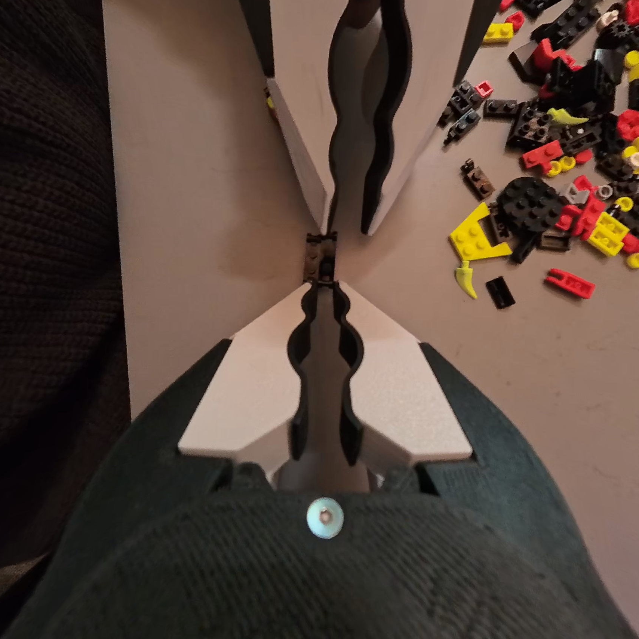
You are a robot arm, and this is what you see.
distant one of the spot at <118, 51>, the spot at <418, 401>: the spot at <118, 51>
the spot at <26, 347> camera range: 13.7cm
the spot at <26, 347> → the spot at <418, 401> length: 16.6cm
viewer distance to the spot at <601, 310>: 15.6cm
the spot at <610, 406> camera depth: 15.5cm
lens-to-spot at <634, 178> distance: 15.2cm
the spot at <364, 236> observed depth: 16.3cm
